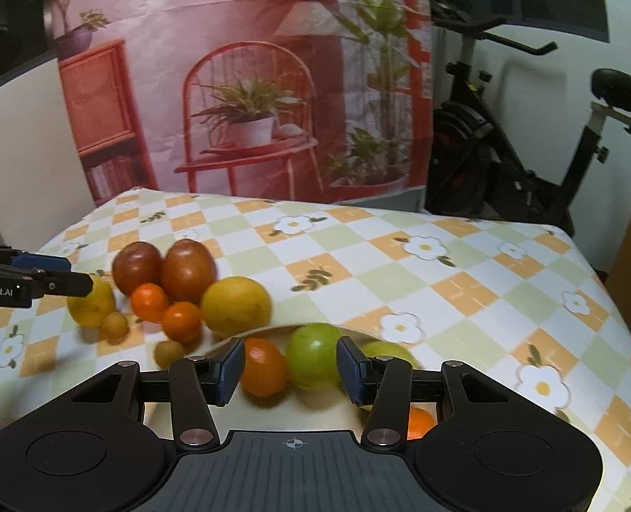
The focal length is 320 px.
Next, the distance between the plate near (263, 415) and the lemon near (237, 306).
roughly 8.5 centimetres
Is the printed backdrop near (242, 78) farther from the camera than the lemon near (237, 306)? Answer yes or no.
yes
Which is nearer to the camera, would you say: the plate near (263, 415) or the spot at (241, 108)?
The plate near (263, 415) is closer.
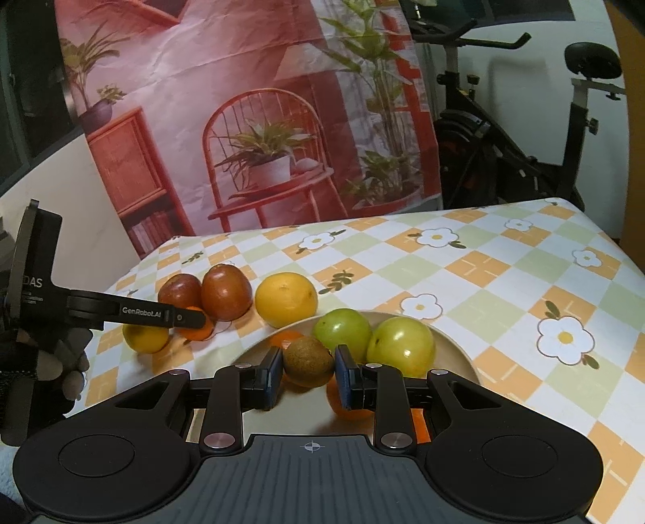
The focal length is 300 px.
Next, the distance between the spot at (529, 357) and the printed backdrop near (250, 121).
roughly 95.9 centimetres
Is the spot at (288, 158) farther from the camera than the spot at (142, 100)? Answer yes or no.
yes
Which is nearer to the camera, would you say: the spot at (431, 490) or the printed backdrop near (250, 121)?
The spot at (431, 490) is closer.
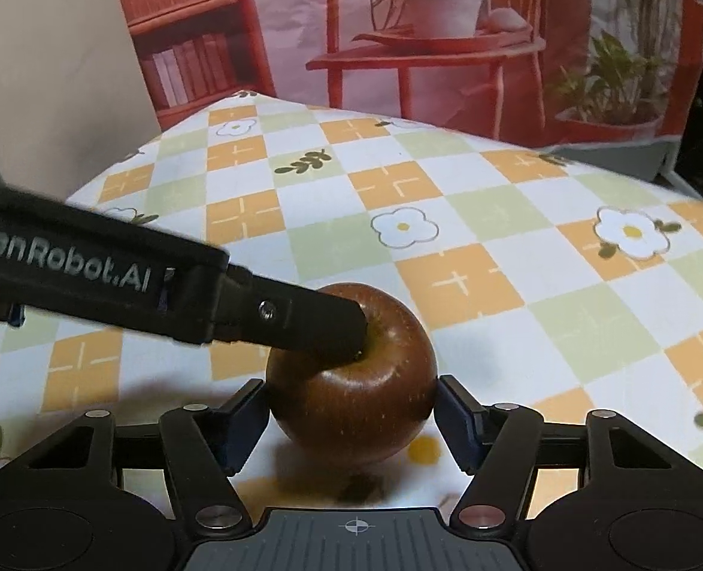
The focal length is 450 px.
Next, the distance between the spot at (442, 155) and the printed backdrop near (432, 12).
roughly 47.9 centimetres
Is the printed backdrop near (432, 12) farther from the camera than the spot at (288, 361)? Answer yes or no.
yes
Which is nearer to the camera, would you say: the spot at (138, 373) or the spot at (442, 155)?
The spot at (138, 373) is closer.
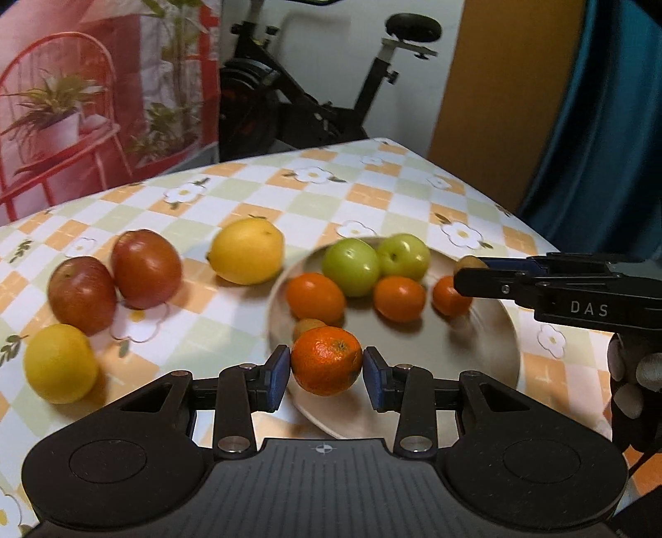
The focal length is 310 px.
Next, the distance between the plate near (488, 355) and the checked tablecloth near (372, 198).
roughly 25.2 centimetres
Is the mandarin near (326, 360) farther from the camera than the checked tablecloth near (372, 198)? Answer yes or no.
no
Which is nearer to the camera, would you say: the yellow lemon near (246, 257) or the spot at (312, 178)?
The yellow lemon near (246, 257) is closer.
